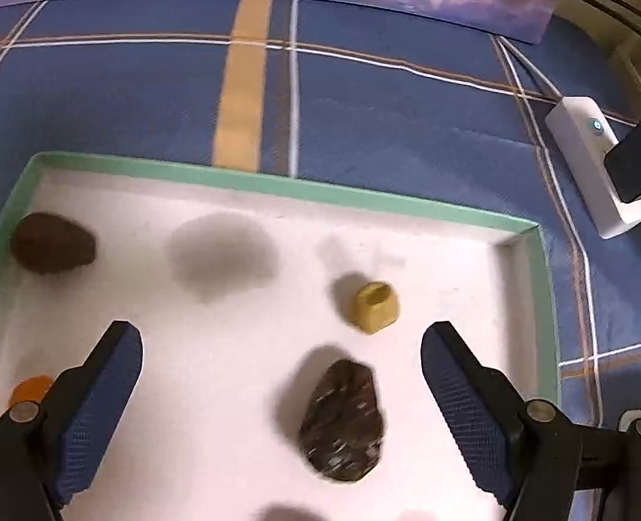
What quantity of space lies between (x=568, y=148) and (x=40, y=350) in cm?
38.5

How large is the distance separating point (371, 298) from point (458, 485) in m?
0.113

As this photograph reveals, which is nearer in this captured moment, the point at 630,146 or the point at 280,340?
the point at 280,340

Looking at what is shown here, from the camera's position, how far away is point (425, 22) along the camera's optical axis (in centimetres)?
32.4

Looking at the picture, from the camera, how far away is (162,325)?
194 mm

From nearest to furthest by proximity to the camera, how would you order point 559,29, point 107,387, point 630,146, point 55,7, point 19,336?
point 107,387 < point 19,336 < point 630,146 < point 55,7 < point 559,29

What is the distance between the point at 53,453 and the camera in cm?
6.0

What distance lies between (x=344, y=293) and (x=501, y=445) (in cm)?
15.0

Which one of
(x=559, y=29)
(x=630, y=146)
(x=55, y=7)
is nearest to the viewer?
(x=630, y=146)

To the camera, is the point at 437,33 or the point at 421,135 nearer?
the point at 421,135

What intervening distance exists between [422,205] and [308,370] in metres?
0.102

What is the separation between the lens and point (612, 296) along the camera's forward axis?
248mm

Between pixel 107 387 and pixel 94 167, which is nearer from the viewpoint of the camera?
pixel 107 387

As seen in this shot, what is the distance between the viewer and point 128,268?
7.88 inches

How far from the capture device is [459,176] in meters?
0.257

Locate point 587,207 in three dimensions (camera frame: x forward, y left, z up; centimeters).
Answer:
(28.0, -21.2, 3.5)

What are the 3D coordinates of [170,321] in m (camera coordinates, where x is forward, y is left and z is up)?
(0.195, 0.073, -0.031)

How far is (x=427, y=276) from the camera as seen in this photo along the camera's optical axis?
23.0 cm

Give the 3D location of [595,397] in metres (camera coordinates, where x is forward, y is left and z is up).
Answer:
(0.221, -0.181, -0.094)

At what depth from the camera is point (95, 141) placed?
219 mm

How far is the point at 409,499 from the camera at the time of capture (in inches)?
7.22

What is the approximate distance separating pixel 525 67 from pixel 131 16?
35.4 cm

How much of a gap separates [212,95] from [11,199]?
0.139m
